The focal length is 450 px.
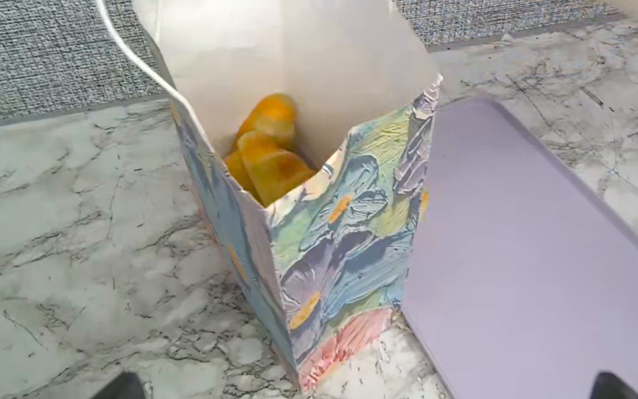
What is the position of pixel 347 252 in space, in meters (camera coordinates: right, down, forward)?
(0.020, 0.030, 0.288)

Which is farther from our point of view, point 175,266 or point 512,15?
point 512,15

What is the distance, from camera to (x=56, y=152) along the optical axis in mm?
555

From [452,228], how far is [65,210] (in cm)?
41.3

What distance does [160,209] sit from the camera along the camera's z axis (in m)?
0.507

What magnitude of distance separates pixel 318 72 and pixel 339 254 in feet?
0.506

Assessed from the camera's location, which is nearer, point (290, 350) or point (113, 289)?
point (290, 350)

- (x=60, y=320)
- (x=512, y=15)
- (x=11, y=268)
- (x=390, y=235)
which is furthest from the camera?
(x=512, y=15)

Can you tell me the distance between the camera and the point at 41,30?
1.791 ft

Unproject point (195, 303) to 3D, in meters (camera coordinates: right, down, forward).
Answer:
(-0.112, 0.088, 0.448)

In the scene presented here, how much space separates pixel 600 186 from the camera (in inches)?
20.10

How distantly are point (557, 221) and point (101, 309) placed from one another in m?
0.468

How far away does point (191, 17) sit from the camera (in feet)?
1.107

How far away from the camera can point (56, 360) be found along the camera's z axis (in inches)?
16.73

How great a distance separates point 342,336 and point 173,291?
6.70 inches

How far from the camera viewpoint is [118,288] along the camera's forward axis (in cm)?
45.9

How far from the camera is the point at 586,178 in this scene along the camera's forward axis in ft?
1.699

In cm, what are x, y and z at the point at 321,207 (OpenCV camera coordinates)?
(0.3, 0.3, 22.1)

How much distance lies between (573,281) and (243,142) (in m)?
0.347

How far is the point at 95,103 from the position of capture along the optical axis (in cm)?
61.6

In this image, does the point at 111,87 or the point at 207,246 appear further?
the point at 111,87

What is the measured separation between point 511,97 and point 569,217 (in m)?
0.192

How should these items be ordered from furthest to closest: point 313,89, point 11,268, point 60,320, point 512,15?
point 512,15
point 11,268
point 60,320
point 313,89
